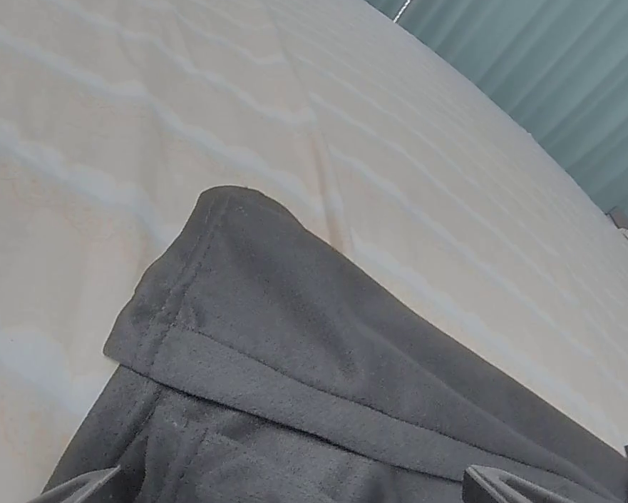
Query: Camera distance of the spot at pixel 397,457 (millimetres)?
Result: 132
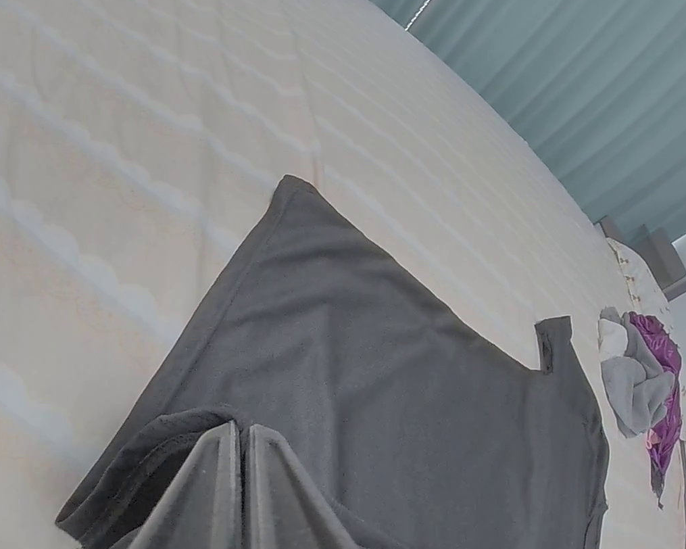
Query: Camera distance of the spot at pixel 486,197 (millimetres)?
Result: 591
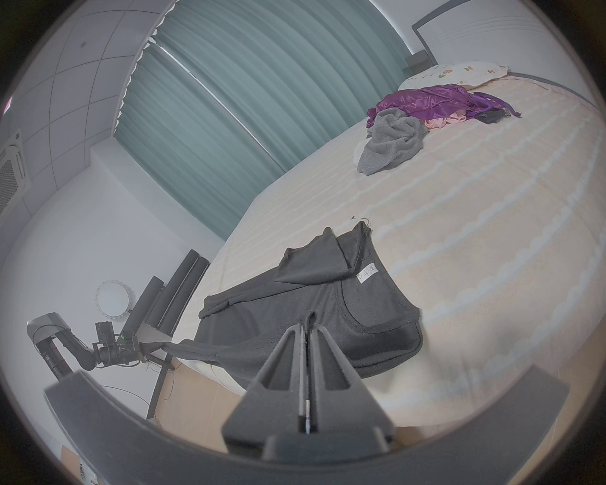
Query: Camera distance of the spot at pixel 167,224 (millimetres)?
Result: 2001
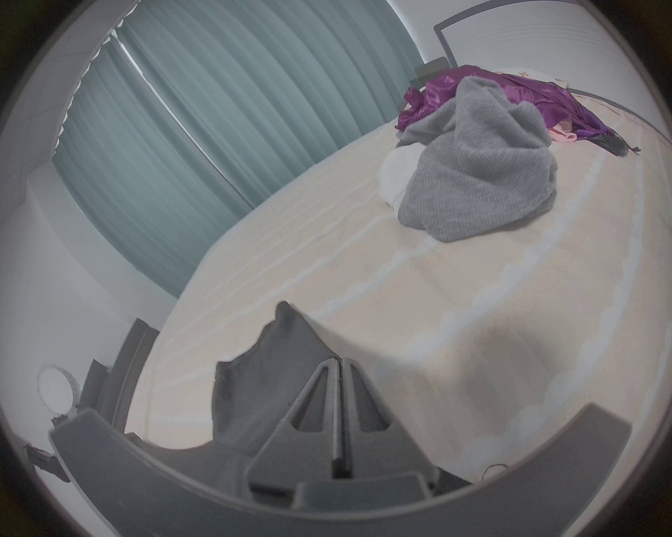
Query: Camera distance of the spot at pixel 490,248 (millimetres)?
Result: 122
